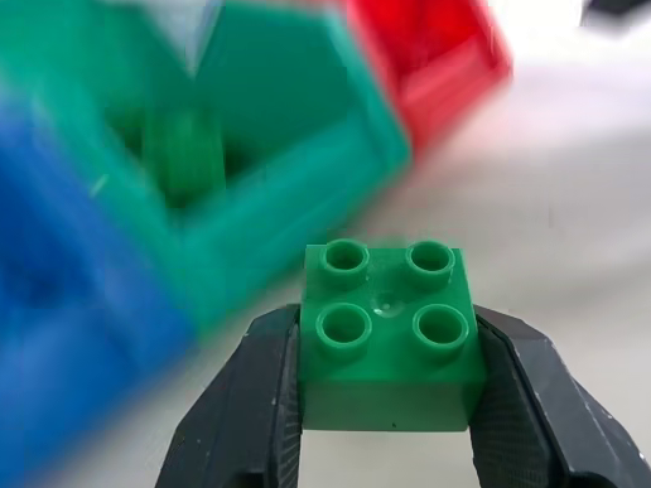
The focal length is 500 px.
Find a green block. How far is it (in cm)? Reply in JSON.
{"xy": [385, 338], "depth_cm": 8.9}
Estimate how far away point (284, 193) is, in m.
0.167
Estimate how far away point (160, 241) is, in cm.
13.2
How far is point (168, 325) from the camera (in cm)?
12.7
